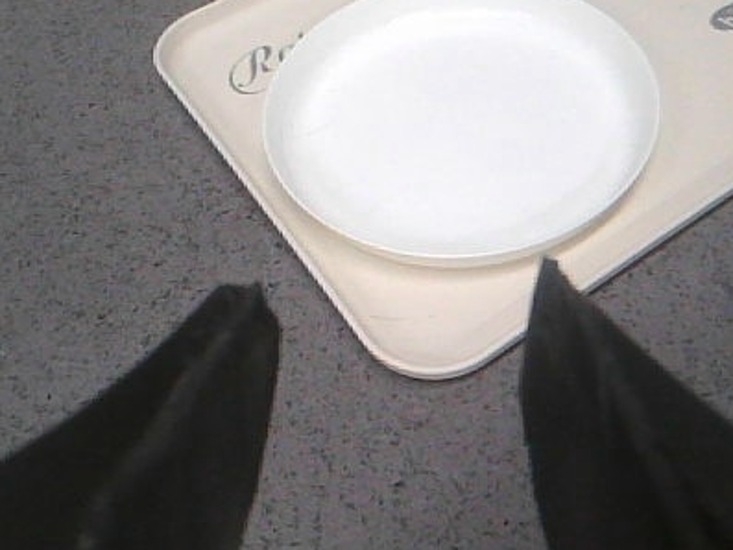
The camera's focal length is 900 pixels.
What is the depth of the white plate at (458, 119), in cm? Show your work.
Physical size ≈ 18.1 cm
Opposite edges: (264, 120), (658, 120)
Size in the image = 658 − 264 = 394 px
Distance = focal length × physical size ÷ size in the image = 900 × 18.1 ÷ 394 = 41.3 cm
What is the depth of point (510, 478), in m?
0.320
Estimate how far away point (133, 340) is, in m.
0.375
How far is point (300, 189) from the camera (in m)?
0.405
